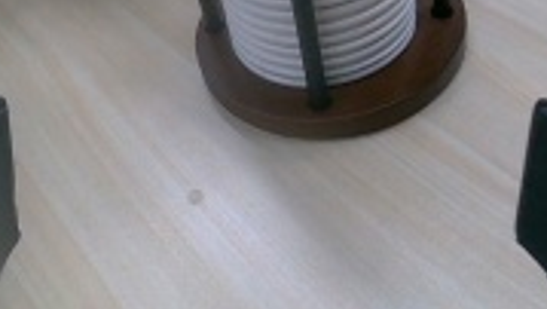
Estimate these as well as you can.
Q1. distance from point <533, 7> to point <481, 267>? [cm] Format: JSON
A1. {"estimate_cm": 11.8}

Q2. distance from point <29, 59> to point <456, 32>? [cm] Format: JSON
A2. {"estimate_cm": 18.9}

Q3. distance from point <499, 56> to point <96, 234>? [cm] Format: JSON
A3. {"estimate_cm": 16.3}

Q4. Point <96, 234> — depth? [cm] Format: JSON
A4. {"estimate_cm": 23.5}

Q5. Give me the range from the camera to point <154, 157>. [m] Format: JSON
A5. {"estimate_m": 0.252}

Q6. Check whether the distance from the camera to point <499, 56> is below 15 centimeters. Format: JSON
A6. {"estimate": false}

